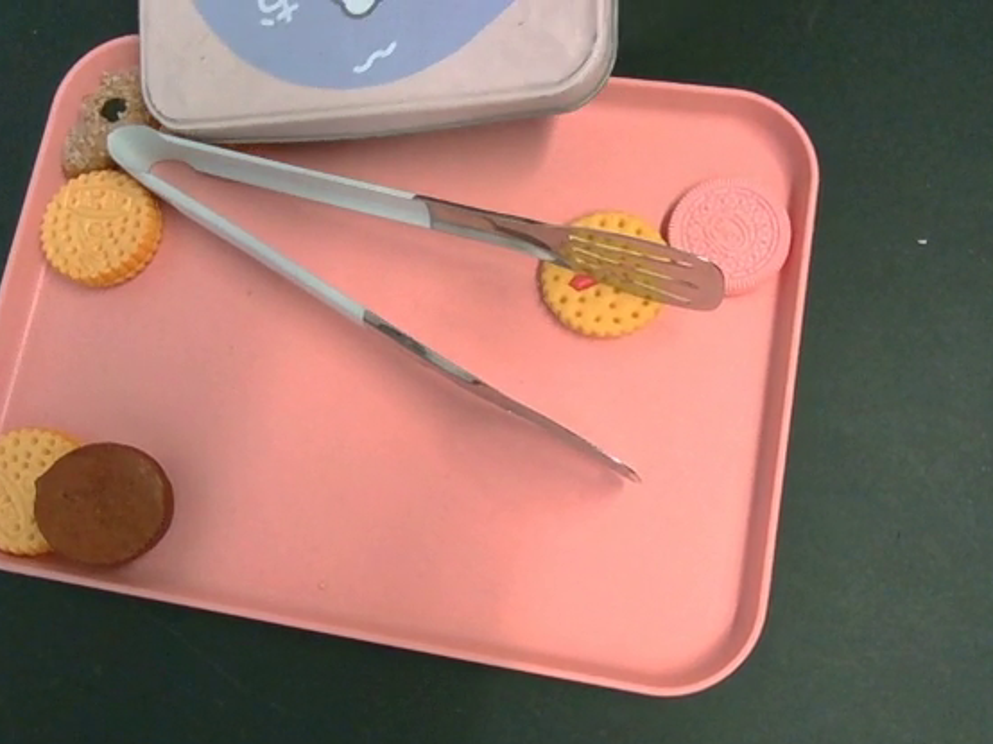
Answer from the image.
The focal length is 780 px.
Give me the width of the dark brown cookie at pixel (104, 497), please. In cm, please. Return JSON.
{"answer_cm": 4.7}

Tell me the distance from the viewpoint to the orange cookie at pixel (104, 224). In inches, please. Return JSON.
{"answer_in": 12.0}

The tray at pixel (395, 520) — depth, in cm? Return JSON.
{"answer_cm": 28.6}

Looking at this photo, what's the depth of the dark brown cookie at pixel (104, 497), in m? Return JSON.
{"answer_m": 0.277}

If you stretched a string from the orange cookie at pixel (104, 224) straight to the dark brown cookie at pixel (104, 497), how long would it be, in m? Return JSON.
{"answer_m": 0.110}

